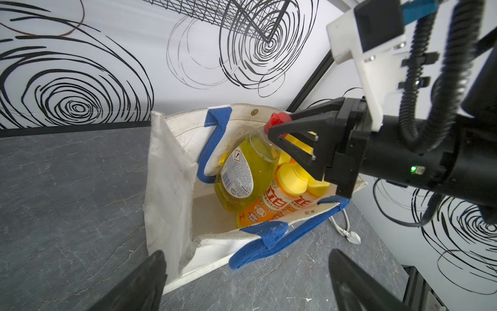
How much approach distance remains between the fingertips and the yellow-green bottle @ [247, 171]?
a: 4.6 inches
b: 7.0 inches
b
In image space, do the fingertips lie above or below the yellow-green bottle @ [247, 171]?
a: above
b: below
b
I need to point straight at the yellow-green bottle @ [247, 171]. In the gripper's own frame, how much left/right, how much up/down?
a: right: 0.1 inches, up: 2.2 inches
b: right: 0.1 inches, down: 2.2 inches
b
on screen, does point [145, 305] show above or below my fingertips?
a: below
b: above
a
